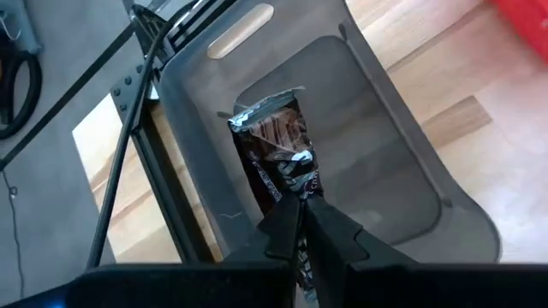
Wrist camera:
From where the picture was taken, the dark brown mini bar at [278, 154] is about 10.1 centimeters away.
The 3D distance between the dark brown mini bar at [278, 154] and point [354, 97] comes to 14.3 centimeters.
In this image, the depth of the grey bin at [377, 145] is roughly 21.3 centimeters.
